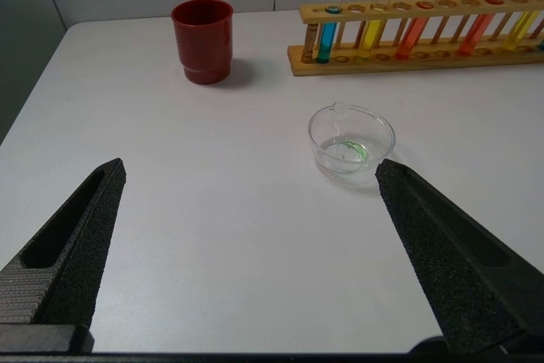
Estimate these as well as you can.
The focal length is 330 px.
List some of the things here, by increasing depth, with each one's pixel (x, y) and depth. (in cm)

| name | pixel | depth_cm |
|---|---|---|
| red cup | [203, 28] | 40.3 |
| test tube | [415, 28] | 43.5 |
| test tube | [474, 34] | 44.2 |
| test tube | [524, 21] | 44.2 |
| test tube | [326, 39] | 44.3 |
| test tube | [371, 31] | 44.5 |

